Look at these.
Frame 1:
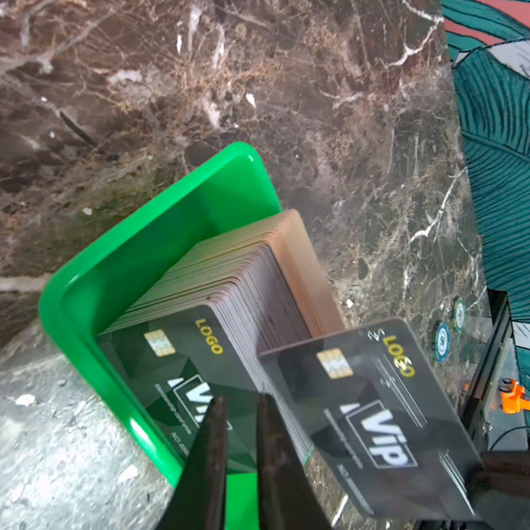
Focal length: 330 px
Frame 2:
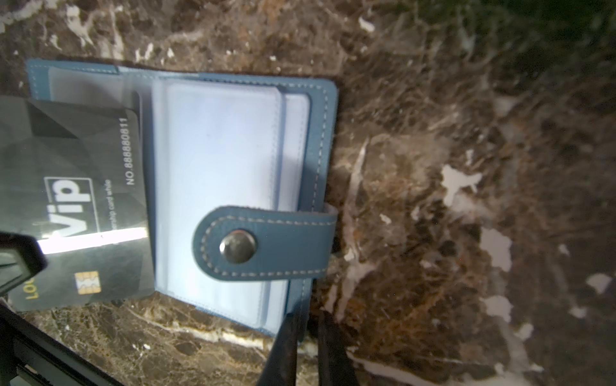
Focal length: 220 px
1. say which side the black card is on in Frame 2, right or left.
left
